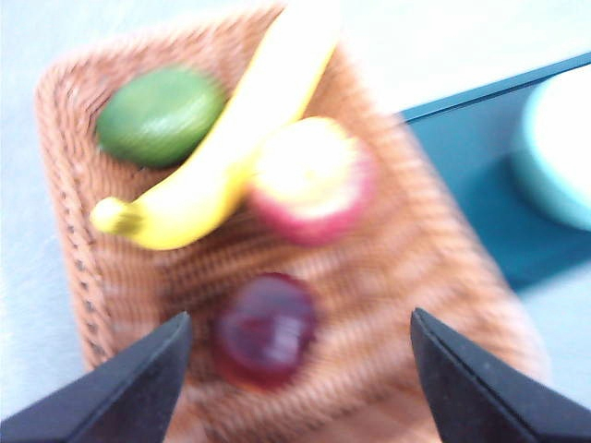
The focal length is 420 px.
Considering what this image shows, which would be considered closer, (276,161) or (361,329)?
(276,161)

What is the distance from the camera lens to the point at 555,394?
0.078 m

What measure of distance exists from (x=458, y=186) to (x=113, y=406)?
275 millimetres

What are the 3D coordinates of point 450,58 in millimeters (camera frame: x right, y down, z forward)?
(125, -138, 356)

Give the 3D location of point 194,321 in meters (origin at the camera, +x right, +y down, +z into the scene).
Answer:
(-0.065, 0.060, 0.252)

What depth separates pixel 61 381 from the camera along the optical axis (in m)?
0.243

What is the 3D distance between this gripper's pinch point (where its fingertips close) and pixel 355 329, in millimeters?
139

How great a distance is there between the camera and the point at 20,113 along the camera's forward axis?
0.319 meters

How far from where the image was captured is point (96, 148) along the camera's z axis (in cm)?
26.4

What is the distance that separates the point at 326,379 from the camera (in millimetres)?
244

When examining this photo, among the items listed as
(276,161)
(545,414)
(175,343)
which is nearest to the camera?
(545,414)

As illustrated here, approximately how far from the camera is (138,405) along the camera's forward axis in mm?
91

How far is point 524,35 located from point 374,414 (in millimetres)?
341

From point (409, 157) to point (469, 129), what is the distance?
0.116 metres

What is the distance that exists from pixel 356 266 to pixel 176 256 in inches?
4.52

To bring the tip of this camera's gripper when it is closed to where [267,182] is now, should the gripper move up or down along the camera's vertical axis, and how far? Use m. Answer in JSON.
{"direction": "up", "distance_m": 0.051}

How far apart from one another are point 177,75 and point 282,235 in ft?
0.397

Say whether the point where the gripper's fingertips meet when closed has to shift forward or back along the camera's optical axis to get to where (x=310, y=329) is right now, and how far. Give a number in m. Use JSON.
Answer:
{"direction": "forward", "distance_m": 0.072}

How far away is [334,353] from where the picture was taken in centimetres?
24.9

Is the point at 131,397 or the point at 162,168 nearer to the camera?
the point at 131,397

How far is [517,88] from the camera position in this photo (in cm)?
34.4

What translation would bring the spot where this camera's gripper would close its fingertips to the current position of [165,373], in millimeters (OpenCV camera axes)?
(-35, 8, -20)

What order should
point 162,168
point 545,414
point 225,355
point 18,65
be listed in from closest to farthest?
point 545,414, point 225,355, point 162,168, point 18,65

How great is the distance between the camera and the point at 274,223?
0.226 metres

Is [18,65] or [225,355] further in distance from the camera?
[18,65]

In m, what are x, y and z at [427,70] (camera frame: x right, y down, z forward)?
(0.103, -0.126, 0.350)

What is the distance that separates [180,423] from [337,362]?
0.299ft
